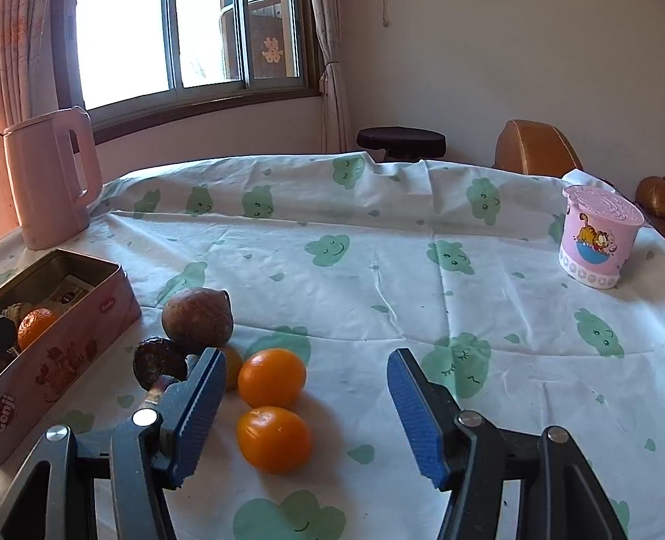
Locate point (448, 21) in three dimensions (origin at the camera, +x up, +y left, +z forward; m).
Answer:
(1.770, -0.878, 1.685)

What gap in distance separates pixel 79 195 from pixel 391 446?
1.820 ft

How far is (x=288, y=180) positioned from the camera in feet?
1.33

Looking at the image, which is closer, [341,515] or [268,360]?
[341,515]

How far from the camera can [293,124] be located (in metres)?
1.99

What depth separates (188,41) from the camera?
1.22 metres

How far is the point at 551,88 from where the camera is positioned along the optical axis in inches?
62.47

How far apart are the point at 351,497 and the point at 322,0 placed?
2.49 m

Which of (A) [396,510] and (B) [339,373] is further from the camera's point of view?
(B) [339,373]

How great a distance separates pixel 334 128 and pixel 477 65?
1183mm

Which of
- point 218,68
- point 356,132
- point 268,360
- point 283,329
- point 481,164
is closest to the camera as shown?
point 268,360

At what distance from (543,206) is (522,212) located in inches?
1.53

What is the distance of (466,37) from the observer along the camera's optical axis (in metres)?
1.70

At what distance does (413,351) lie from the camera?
204 mm

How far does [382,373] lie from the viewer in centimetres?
19.2

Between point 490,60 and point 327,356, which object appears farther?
point 490,60

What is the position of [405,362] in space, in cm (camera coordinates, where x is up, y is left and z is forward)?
(-3.1, -2.5, 10.5)

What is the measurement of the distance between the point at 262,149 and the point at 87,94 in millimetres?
1083

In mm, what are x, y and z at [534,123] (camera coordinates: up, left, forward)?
(642, -913, 1119)

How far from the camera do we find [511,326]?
221mm

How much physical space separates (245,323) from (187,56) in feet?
5.41

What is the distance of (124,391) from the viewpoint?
0.17 metres

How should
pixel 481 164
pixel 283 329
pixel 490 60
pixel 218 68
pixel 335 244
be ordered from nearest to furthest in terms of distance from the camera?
pixel 283 329
pixel 335 244
pixel 218 68
pixel 490 60
pixel 481 164
